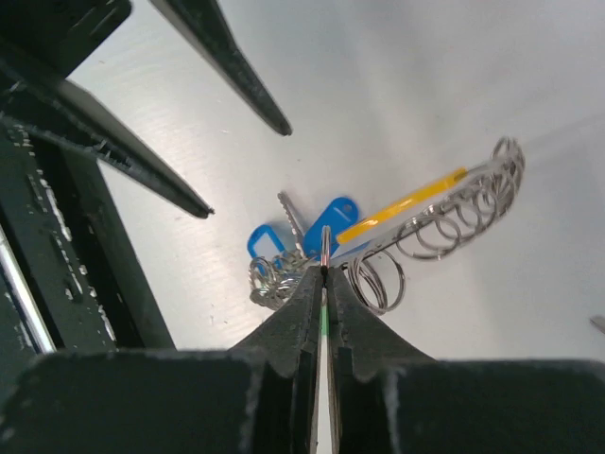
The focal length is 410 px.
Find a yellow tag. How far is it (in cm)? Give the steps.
Pixel: (451, 179)
Endpoints: (337, 239), (466, 171)
Size in the image = sqrt((466 - 337)**2 + (239 - 171)**2) = 146 px
True size ~ 9.6 cm
Depth = focal length * true size / size in the image = 410 * 9.6 / 146 = 27.0 cm
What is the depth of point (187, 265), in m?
0.290
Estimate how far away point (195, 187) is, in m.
0.282
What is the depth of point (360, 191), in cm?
27.4
